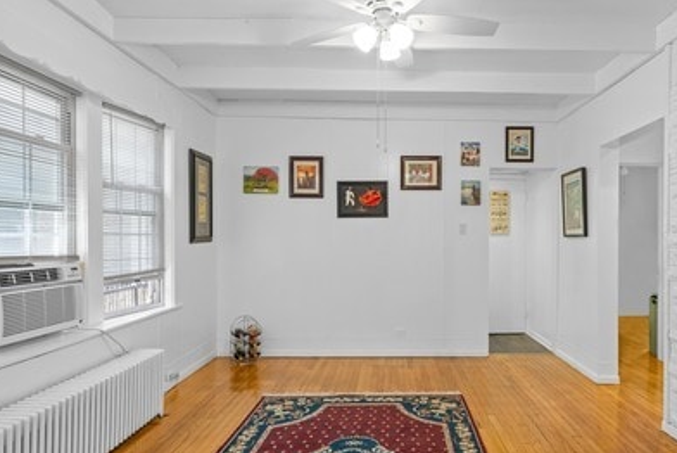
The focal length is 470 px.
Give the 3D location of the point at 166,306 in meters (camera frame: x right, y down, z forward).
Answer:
(-1.49, 0.73, 4.46)

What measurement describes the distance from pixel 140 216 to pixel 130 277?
0.55 metres

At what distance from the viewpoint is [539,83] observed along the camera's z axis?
4.19 meters

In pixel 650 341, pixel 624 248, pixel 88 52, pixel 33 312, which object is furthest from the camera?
pixel 624 248

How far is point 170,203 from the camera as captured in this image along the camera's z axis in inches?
180

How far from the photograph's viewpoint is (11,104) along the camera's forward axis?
2993 mm

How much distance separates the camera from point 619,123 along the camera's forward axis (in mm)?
3780

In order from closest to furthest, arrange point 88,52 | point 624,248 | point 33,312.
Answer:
point 33,312 → point 88,52 → point 624,248

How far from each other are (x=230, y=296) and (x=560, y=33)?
4176mm

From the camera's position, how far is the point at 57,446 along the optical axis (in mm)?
2587

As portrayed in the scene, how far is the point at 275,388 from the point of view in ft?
13.9

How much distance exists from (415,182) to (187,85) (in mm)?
2445

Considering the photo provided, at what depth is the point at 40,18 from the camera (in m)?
2.98

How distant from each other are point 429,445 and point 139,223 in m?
2.99

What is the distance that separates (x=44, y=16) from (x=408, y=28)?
2088 millimetres

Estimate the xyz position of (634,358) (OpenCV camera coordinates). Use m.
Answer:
(3.35, 1.49, 4.83)

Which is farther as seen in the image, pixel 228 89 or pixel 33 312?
pixel 228 89

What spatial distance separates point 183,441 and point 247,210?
276 centimetres

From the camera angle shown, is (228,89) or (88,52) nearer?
(88,52)

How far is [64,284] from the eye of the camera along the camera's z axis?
3120 millimetres

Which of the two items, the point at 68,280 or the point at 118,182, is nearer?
the point at 68,280

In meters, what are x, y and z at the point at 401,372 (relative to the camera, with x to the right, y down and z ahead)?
(0.65, 1.44, 4.55)

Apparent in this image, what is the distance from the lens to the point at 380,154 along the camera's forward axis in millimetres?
5291
